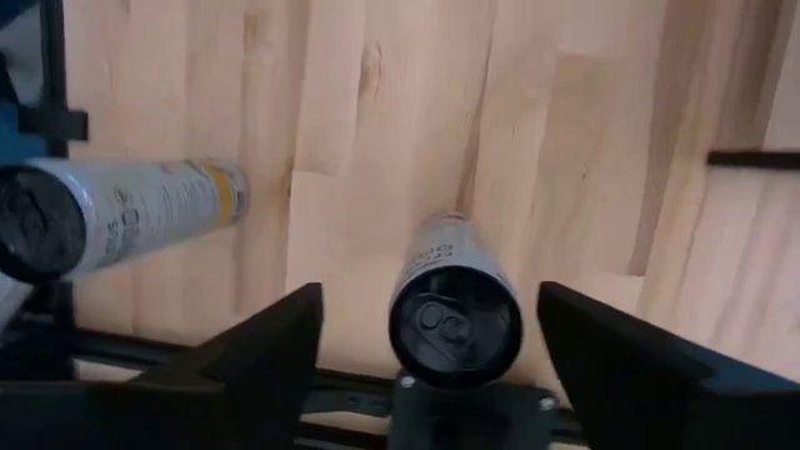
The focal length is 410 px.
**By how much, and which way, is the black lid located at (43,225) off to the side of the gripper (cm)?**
left by 16.6 centimetres

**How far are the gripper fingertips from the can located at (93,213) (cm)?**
~16.3 centimetres

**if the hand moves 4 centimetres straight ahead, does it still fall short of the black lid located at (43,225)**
yep

